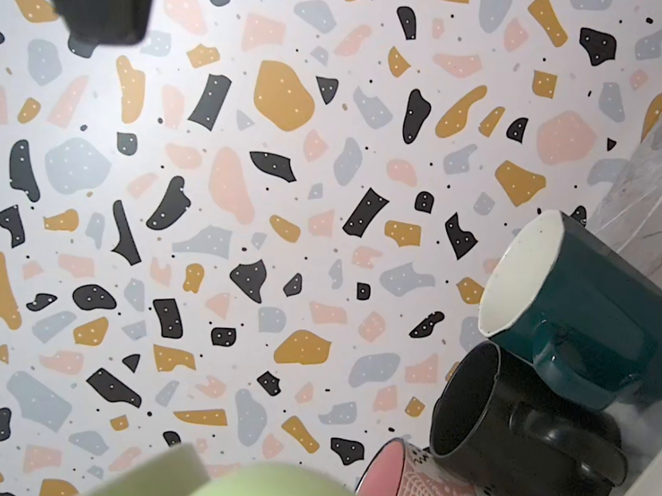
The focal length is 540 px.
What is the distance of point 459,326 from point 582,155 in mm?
221

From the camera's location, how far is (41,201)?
0.61 meters

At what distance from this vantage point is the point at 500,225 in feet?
1.85

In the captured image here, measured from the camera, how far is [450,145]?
0.56m

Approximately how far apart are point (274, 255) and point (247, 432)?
19.9 centimetres

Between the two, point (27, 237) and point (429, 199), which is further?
point (27, 237)

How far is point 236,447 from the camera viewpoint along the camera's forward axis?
0.65 m

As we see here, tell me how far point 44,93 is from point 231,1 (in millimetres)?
202

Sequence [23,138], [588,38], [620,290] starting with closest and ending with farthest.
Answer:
[620,290] → [588,38] → [23,138]

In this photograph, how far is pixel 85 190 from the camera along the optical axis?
1.993 ft

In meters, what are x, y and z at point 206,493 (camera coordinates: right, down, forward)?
(-0.015, 0.030, 0.074)

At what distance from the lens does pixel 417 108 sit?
1.813 feet

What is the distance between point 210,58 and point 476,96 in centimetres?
26.8

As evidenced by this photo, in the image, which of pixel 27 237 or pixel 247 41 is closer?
pixel 247 41

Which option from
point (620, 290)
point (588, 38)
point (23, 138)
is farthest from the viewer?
point (23, 138)

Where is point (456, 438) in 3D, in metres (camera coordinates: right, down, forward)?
(0.089, 0.123, 0.355)

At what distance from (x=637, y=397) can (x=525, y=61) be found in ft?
1.15

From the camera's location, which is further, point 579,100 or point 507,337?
point 579,100

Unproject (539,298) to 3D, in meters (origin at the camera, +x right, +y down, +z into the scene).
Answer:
(0.114, 0.026, 0.272)

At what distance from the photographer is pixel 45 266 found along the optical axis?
2.055 ft

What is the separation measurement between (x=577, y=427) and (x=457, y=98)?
1.209 feet

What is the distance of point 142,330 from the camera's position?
63.0 cm

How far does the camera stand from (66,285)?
628mm
